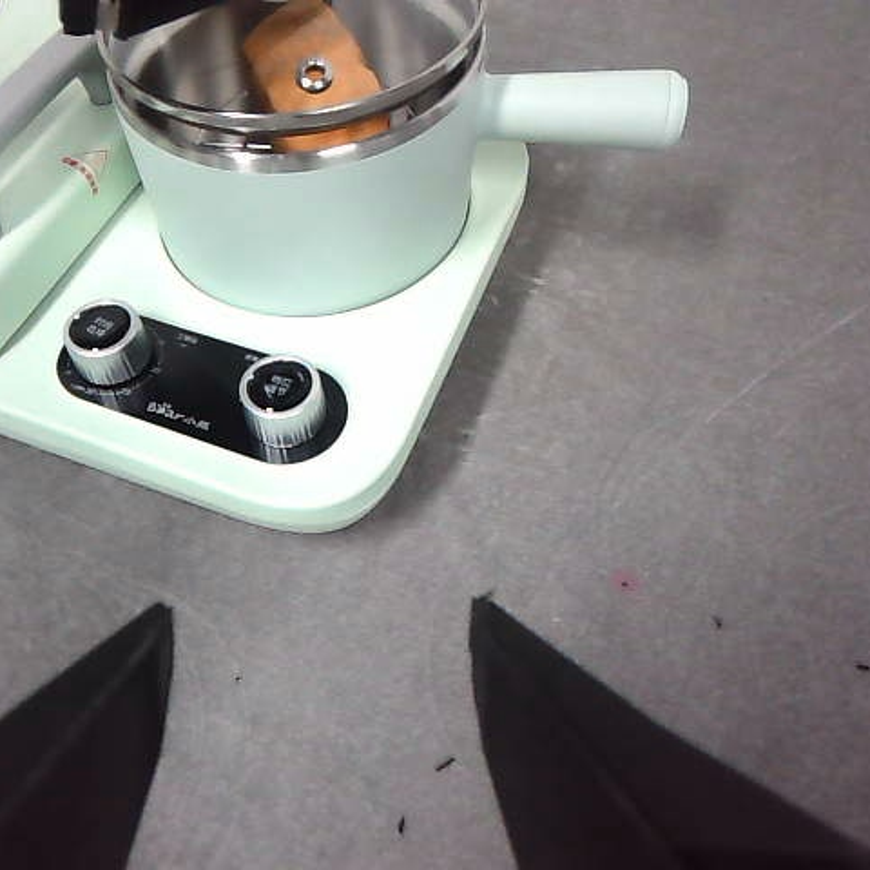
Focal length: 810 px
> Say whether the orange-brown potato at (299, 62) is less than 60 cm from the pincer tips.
Yes.
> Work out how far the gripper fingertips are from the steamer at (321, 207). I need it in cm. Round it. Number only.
22
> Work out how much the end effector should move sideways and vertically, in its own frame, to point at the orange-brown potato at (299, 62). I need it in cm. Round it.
left by 1 / up by 9
